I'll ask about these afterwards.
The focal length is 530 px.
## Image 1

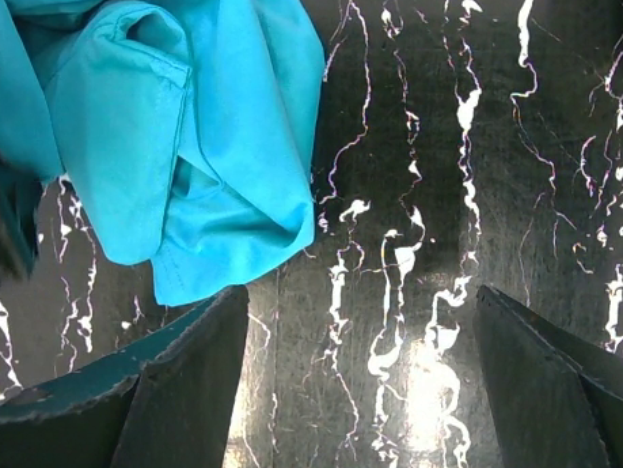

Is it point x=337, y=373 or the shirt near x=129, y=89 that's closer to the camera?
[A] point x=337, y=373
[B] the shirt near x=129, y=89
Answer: B
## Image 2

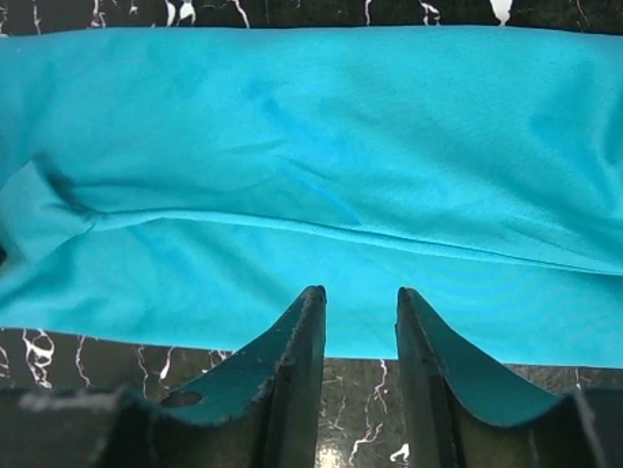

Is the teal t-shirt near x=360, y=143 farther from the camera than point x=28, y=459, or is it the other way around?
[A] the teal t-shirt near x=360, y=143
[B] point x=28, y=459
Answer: A
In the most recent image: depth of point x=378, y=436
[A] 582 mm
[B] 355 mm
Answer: B
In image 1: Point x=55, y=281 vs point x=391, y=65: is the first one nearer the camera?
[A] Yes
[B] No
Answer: B
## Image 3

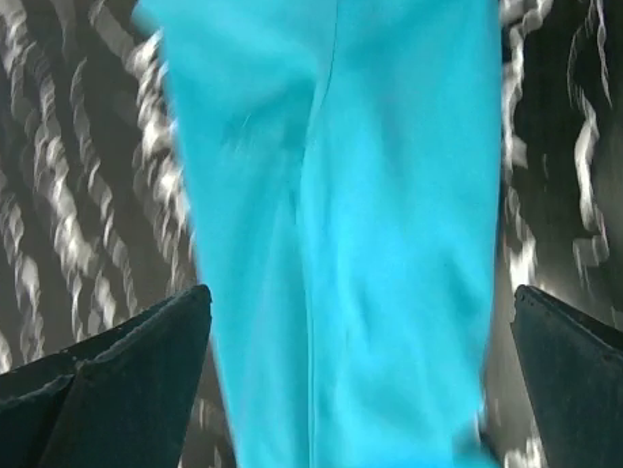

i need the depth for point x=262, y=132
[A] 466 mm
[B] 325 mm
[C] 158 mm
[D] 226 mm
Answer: B
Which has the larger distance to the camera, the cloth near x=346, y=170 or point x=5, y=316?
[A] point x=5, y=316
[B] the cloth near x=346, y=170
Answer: A
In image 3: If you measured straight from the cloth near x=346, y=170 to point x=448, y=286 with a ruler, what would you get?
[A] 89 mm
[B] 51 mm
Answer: A
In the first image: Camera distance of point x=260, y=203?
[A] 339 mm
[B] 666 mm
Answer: A
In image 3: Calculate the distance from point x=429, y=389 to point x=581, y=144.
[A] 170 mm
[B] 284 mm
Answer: A
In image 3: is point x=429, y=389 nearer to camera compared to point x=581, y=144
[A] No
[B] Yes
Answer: A
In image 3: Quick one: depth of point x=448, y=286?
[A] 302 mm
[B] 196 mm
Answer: A
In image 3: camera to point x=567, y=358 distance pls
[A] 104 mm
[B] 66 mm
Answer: A
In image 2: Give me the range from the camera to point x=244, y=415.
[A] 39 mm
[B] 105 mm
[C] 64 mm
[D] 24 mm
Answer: C
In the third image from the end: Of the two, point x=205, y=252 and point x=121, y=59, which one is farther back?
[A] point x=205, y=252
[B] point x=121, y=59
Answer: A
